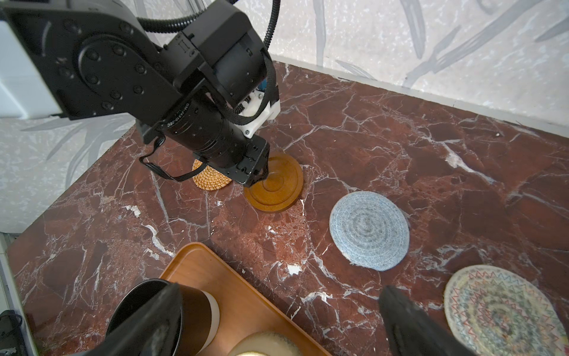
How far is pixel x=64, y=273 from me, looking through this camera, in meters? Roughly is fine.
0.38 m

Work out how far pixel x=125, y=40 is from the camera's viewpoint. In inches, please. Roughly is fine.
5 in

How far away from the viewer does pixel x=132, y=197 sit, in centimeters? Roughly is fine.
43 cm

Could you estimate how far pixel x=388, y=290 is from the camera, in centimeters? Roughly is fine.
9 cm

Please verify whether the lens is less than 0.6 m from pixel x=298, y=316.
yes

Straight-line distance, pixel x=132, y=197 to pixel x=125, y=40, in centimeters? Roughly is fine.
39 cm

